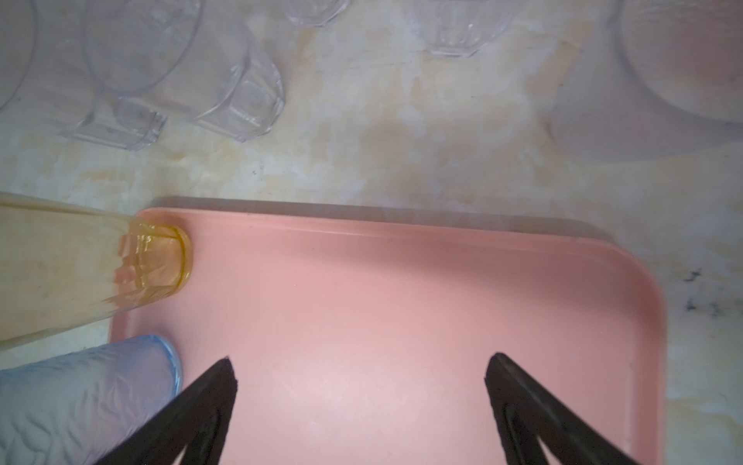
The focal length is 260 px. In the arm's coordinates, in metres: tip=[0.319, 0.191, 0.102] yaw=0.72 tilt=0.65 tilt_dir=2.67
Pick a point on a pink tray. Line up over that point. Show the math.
Pink tray: at (360, 318)
Going straight down, the gripper lands at: (392, 316)
Gap right in the image: about -0.023 m
Gap up in the image: about -0.002 m
Image right, in the arm's axes = (cos(yaw), sin(yaw)) = (cos(0.72), sin(0.72)) = (0.752, 0.659)
Image up, in the arm's axes = (-sin(yaw), cos(yaw)) = (-0.659, 0.752)
Move = gap right * image right + gap up * image up = -0.023 * (0.752, 0.659) + (-0.002) * (-0.659, 0.752) = (-0.016, -0.017) m
Goal = tip + move = (0.319, 0.191) + (-0.016, -0.017) = (0.303, 0.174) m
Length of the move = sqrt((-0.016)^2 + (-0.017)^2) = 0.023 m
Lined up before moving (within 0.02 m)? 0.023 >= 0.02, so no
